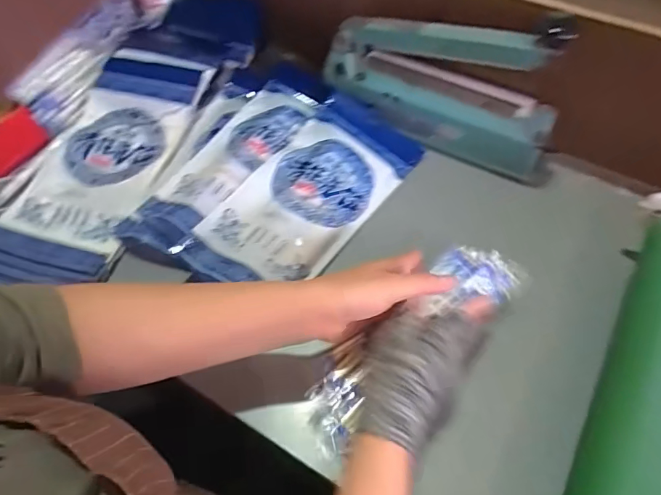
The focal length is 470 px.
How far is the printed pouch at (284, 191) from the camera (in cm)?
56.6
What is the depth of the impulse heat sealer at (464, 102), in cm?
61.4
